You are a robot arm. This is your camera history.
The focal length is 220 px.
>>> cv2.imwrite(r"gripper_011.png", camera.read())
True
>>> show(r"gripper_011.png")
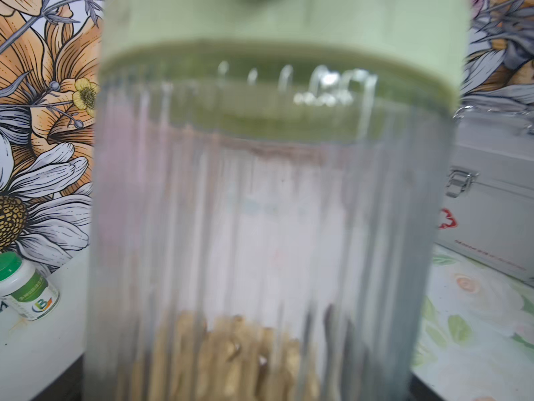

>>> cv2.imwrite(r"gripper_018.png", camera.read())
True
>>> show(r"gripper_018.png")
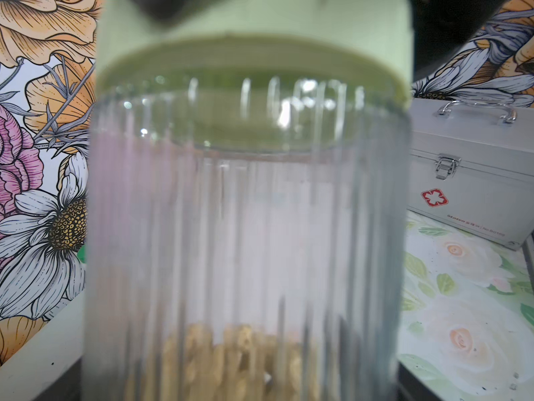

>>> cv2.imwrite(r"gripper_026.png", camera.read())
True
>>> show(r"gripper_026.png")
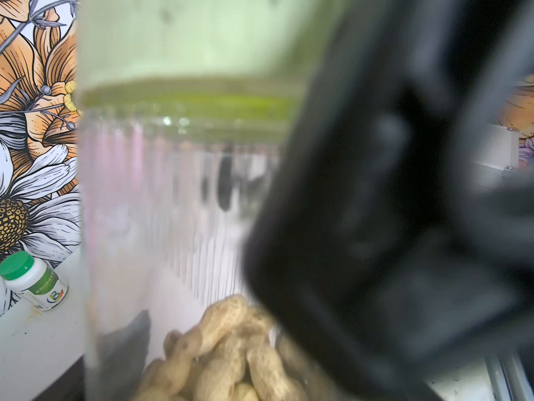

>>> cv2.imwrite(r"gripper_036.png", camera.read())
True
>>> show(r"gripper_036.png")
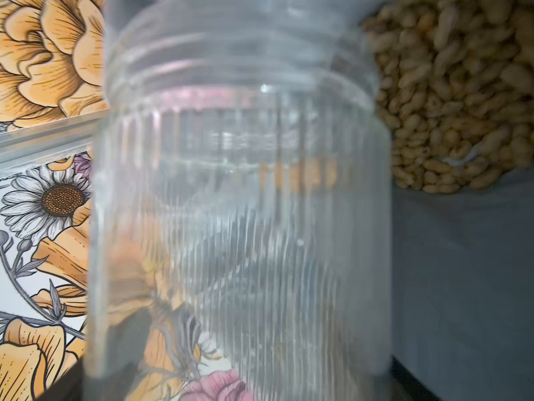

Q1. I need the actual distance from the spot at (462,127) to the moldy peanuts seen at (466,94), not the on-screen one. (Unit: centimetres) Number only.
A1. 2.7

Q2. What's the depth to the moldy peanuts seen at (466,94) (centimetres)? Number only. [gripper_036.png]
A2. 21.7

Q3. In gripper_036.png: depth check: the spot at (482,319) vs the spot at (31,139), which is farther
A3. spot at (31,139)

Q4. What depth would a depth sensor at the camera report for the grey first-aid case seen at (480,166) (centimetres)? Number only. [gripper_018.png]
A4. 40.6

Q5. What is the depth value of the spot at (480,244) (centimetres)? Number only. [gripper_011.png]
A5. 38.4

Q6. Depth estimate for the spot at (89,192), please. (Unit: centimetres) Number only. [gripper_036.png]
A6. 31.8

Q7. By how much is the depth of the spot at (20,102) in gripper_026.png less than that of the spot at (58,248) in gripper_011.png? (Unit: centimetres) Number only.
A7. 8.1

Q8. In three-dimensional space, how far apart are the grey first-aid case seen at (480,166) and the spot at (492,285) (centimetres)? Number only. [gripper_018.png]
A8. 17.3

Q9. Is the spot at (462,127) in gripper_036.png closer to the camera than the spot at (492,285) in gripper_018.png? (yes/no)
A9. yes

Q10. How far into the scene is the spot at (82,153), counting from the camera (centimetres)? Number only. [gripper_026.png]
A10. 39.7

